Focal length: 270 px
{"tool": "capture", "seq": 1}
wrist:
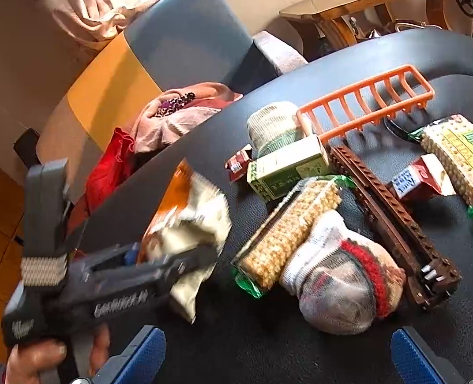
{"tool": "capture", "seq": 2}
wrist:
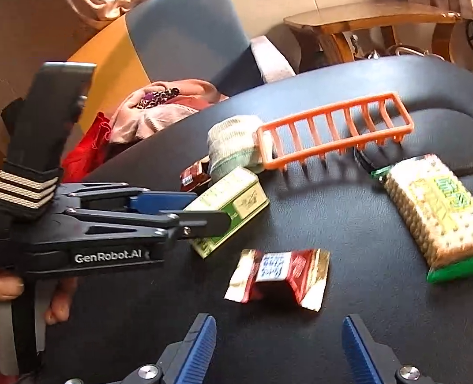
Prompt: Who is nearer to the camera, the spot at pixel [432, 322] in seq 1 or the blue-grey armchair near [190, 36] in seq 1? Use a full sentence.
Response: Looking at the spot at pixel [432, 322] in seq 1 and the blue-grey armchair near [190, 36] in seq 1, what sits nearer the lens is the spot at pixel [432, 322] in seq 1.

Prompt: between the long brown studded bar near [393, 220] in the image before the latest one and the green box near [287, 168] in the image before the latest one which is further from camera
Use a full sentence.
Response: Given the long brown studded bar near [393, 220] in the image before the latest one and the green box near [287, 168] in the image before the latest one, the farther one from the lens is the green box.

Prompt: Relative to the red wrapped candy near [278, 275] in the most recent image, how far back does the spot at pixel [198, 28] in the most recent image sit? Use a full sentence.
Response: The spot at pixel [198, 28] in the most recent image is farther from the camera than the red wrapped candy near [278, 275] in the most recent image by 68.7cm.

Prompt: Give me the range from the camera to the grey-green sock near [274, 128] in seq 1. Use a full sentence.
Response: Along the camera's viewing axis, the grey-green sock near [274, 128] in seq 1 is 27.4cm out.

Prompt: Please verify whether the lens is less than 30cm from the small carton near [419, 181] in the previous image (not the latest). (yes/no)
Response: Yes

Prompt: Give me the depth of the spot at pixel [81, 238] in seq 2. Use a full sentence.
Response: The depth of the spot at pixel [81, 238] in seq 2 is 11.0cm.

